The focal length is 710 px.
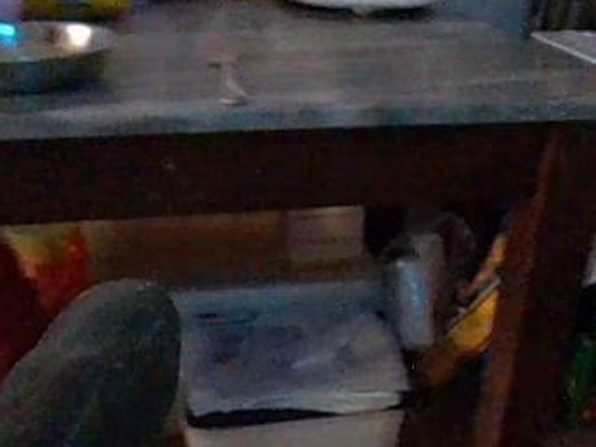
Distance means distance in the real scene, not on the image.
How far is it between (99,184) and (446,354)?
0.68m

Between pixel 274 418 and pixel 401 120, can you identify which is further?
pixel 274 418

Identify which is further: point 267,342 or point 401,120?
point 267,342

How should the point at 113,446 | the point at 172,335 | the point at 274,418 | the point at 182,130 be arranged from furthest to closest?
the point at 274,418 → the point at 182,130 → the point at 172,335 → the point at 113,446

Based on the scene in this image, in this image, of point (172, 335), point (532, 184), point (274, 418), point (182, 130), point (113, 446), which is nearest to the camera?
point (113, 446)

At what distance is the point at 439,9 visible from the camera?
0.96 m

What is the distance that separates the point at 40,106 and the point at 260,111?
0.16m

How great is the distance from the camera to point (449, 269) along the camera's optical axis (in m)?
1.11

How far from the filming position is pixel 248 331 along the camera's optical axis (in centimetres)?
105.7

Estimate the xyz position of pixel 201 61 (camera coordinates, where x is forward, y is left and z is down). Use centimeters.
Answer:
(65.8, 8.5, -14.5)

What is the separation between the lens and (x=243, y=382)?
0.96 metres

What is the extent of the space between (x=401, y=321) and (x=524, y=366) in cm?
36.3

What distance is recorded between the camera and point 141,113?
518 mm

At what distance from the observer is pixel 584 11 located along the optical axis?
1034mm

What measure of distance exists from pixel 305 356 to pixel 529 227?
45.4cm

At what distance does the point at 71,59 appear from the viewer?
55.8 cm

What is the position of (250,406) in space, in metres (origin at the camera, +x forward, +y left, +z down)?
(0.927, 0.063, 0.244)

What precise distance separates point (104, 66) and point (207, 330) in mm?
524

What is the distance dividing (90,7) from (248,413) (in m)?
0.53

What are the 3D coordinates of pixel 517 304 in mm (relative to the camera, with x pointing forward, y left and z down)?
(682, -220, 80)

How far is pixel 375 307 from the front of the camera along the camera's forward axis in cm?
111.7

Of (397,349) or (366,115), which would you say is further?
(397,349)

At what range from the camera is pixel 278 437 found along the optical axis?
38.01 inches
